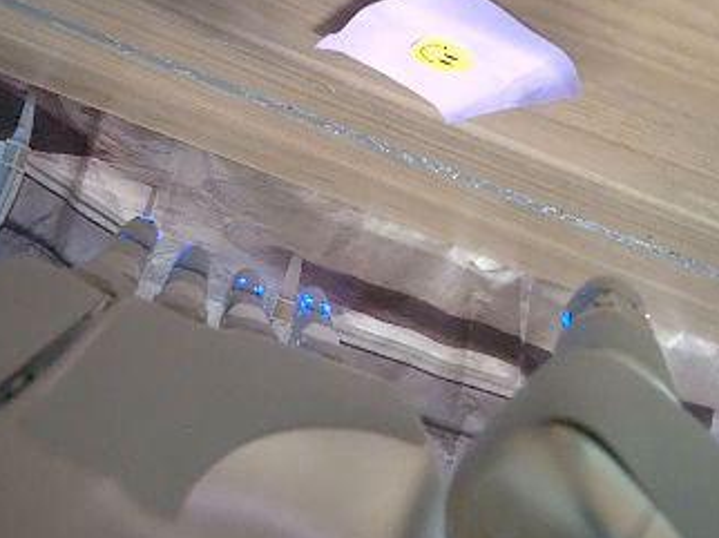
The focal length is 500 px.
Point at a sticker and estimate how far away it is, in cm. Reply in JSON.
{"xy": [441, 54], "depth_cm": 19.0}
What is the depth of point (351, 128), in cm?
31.9
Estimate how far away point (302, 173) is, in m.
0.515
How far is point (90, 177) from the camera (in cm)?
57.3
